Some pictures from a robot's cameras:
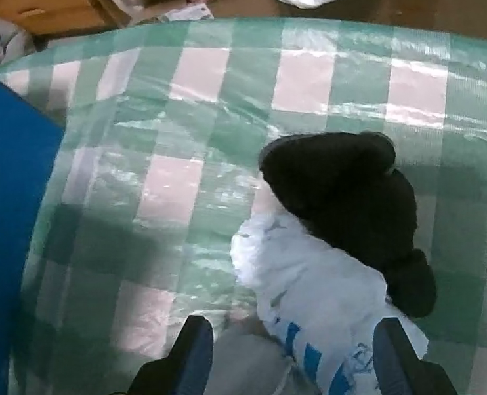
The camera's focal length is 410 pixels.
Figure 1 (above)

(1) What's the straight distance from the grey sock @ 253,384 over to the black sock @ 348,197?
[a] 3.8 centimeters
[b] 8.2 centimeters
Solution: [b] 8.2 centimeters
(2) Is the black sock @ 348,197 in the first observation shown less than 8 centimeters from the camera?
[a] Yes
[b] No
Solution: [b] No
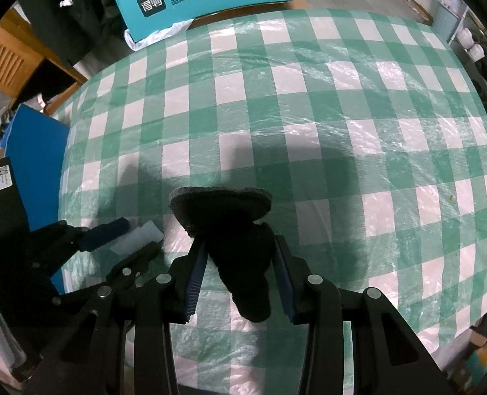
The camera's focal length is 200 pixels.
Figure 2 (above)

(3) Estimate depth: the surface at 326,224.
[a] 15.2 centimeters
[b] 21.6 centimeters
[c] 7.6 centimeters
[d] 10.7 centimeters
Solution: [a] 15.2 centimeters
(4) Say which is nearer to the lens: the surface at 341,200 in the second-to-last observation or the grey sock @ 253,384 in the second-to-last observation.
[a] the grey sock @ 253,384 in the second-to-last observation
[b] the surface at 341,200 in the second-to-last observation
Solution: [a] the grey sock @ 253,384 in the second-to-last observation
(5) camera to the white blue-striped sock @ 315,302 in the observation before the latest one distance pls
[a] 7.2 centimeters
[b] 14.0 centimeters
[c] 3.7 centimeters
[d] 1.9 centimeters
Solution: [b] 14.0 centimeters
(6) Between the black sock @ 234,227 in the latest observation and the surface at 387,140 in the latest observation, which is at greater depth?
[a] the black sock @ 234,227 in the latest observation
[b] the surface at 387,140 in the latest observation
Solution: [b] the surface at 387,140 in the latest observation
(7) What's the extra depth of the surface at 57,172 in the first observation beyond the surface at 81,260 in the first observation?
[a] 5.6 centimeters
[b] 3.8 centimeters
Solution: [b] 3.8 centimeters
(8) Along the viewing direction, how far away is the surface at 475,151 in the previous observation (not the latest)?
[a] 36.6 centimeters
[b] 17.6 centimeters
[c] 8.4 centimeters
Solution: [b] 17.6 centimeters
